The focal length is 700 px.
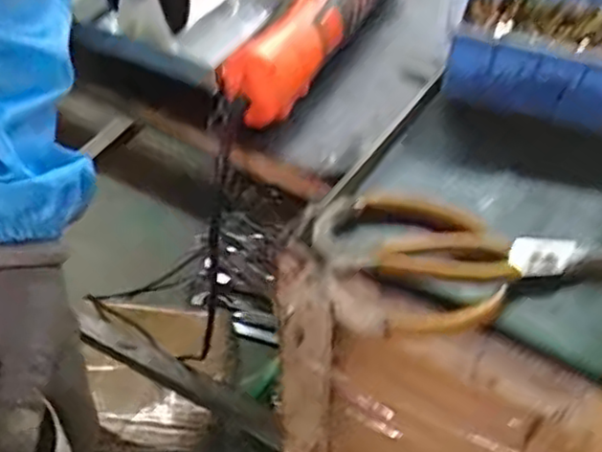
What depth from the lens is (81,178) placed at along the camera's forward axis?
414mm

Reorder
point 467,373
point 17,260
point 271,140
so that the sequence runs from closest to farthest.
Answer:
point 467,373, point 17,260, point 271,140

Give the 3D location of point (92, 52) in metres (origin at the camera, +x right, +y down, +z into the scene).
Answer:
(-0.140, -0.115, 0.478)

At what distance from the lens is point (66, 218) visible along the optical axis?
16.62 inches

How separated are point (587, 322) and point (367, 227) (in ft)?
0.392

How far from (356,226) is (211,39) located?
236 mm

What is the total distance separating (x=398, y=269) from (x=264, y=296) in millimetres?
939

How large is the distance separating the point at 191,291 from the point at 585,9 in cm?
95.8

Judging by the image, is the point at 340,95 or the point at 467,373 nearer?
the point at 467,373

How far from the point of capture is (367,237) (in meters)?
0.375

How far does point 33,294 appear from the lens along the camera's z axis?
1.316 feet

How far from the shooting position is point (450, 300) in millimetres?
348

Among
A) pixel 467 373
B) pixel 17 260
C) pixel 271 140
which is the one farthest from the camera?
pixel 271 140

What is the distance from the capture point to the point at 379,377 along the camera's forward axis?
41.5cm

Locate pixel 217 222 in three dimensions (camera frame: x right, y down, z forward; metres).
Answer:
(-0.164, -0.005, 1.380)

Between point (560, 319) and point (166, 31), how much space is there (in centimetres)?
30.5

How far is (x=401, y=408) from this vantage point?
0.409m

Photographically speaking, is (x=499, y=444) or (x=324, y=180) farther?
(x=324, y=180)

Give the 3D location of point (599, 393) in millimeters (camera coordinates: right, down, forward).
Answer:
(133, 75, 314)

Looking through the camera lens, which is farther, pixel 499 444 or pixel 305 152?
pixel 305 152

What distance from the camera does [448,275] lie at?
357 millimetres

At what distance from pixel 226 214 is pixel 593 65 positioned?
3.315 ft

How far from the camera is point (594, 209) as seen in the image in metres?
0.402
